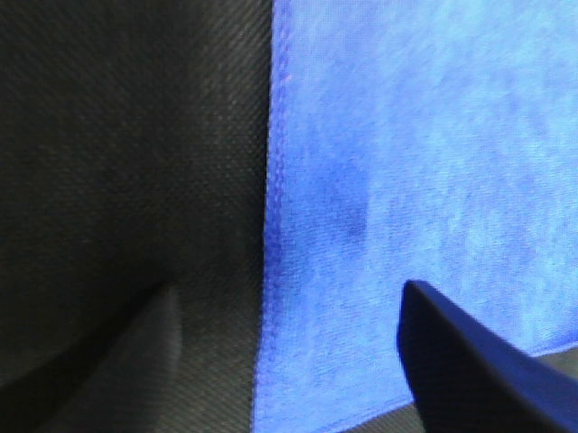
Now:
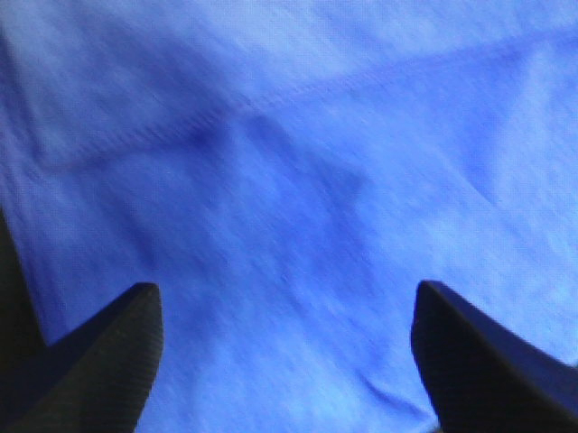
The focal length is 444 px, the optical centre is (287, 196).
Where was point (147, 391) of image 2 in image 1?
on the gripper
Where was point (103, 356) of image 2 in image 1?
on the gripper
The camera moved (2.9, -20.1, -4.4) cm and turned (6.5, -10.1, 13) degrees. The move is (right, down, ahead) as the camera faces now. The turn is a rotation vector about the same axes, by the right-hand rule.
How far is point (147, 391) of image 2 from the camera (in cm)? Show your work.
In image 1: it moves with the camera, so can't triangulate
Estimated depth ≈ 11.0 cm
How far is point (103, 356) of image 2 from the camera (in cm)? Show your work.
In image 1: it moves with the camera, so can't triangulate
Estimated depth ≈ 8.5 cm
